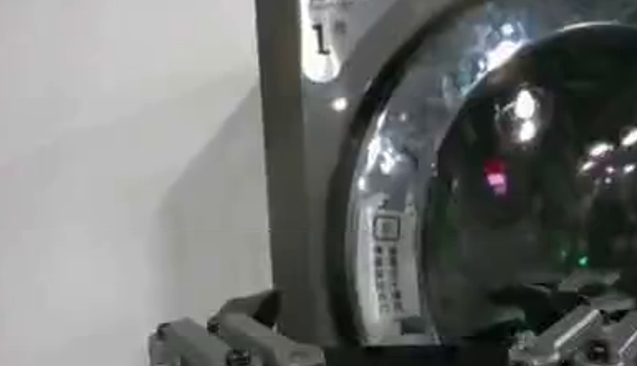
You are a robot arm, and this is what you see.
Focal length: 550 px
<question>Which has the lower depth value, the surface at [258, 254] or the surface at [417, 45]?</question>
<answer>The surface at [417, 45].</answer>
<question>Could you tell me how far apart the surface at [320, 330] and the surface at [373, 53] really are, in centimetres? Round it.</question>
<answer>28 cm.</answer>
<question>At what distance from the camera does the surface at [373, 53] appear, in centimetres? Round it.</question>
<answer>55 cm.</answer>
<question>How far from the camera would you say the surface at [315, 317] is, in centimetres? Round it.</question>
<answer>55 cm.</answer>
